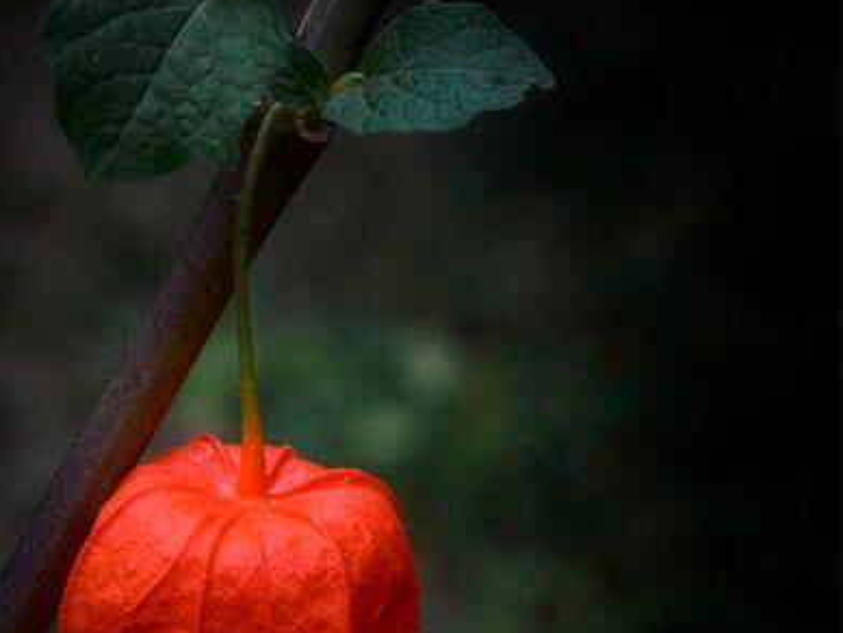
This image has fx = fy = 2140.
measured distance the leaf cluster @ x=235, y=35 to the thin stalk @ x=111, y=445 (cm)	5
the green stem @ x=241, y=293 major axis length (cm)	5
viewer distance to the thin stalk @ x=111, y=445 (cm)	26
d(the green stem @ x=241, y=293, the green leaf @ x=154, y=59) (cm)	3
